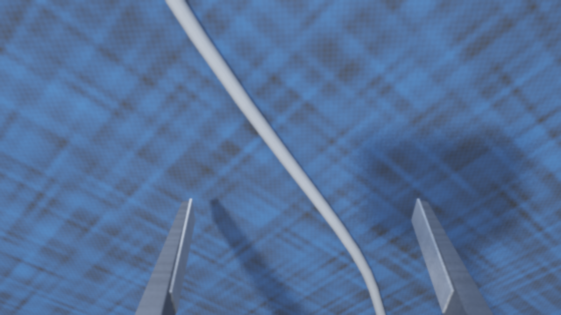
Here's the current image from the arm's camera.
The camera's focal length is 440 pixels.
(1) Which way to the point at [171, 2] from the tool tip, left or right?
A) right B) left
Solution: B
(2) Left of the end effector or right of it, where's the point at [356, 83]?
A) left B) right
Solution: B
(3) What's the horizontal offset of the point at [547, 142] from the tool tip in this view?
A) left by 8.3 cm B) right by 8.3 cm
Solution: B
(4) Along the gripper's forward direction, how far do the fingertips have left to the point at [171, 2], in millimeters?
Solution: 7 mm
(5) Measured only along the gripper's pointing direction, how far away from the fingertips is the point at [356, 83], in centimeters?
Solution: 1.3 cm
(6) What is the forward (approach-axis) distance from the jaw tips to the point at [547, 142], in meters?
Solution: 0.014 m
